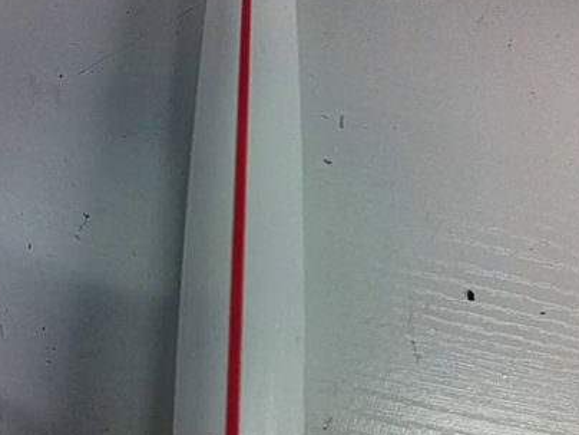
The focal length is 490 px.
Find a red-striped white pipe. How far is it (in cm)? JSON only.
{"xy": [238, 429], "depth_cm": 8.6}
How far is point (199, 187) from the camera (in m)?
0.114
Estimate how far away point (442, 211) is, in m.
0.117
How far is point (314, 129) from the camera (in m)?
0.129
